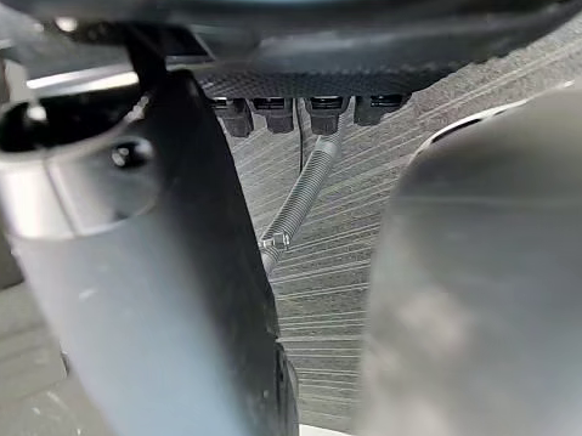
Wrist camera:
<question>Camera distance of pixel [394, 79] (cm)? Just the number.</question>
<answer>7.5</answer>
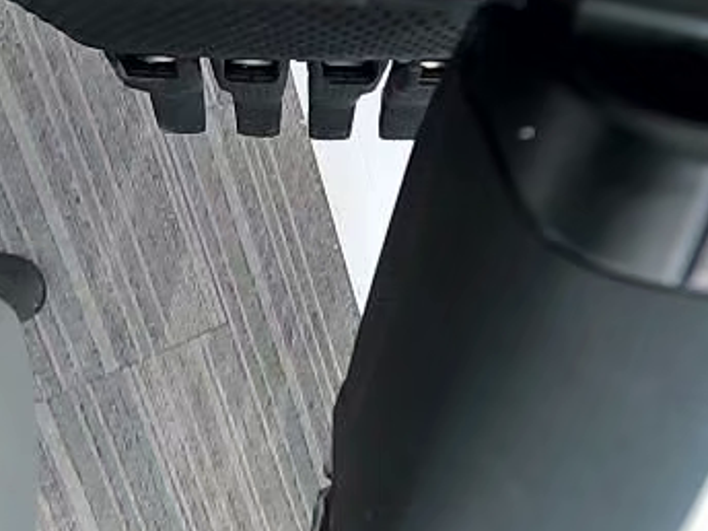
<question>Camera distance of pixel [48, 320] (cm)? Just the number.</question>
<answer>52.4</answer>
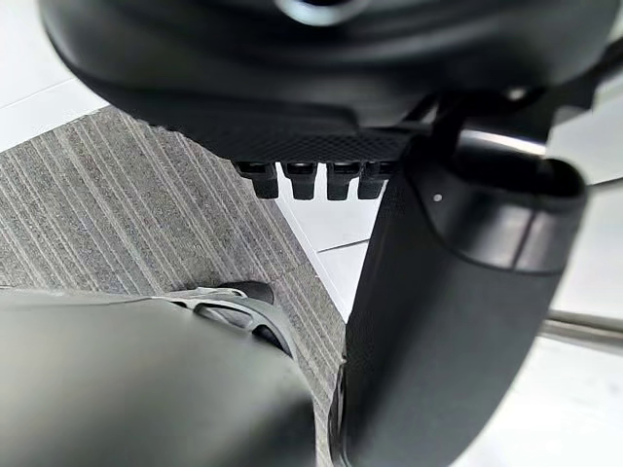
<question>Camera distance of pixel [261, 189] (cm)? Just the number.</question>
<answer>14.0</answer>
